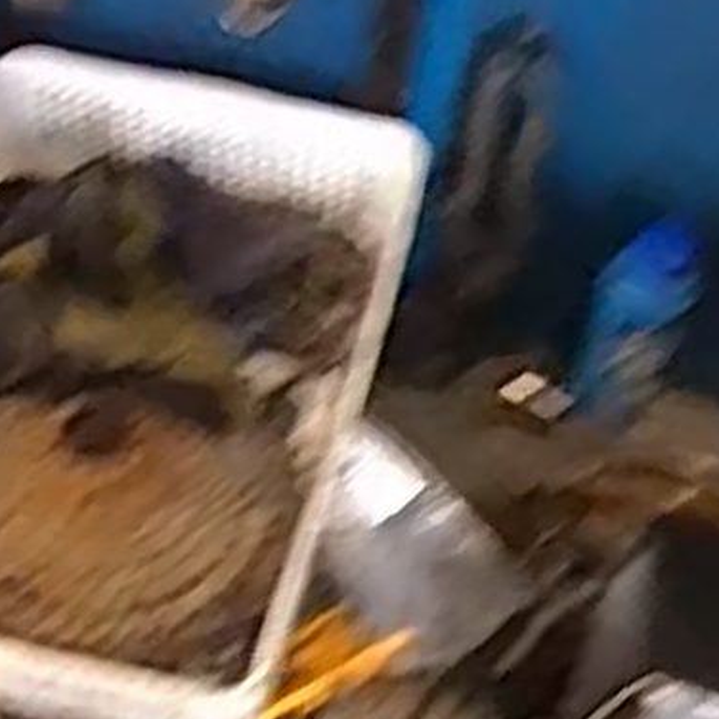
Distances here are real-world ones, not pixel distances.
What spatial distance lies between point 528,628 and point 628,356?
17.0 centimetres

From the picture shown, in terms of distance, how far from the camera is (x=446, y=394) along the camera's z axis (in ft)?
3.04

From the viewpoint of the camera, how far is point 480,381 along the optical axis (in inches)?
36.29

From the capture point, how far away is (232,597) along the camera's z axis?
70.0 cm

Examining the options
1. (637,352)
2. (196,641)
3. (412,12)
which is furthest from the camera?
(637,352)

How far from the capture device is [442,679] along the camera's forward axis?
30.39 inches

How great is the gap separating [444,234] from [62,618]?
0.32 metres

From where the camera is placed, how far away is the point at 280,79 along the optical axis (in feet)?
2.65

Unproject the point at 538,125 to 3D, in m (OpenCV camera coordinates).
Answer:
(0.095, -0.124, 0.808)

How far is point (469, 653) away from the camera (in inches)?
30.74

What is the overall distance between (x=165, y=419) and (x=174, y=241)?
4.91 inches

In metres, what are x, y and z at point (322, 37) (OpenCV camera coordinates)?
(-0.019, -0.169, 0.792)

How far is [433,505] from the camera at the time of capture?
2.707ft

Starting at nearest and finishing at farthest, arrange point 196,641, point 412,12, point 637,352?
point 196,641 → point 412,12 → point 637,352

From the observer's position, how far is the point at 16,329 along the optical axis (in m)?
0.74

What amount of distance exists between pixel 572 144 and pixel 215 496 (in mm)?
272

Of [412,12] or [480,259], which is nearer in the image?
[412,12]

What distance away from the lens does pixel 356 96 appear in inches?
32.02

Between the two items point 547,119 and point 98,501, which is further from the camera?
point 547,119

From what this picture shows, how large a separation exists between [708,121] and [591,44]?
0.07m

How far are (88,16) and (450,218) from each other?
23.3 cm

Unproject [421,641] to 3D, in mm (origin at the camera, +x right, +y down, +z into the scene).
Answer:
(30, 138, 781)

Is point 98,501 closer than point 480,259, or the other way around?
point 98,501
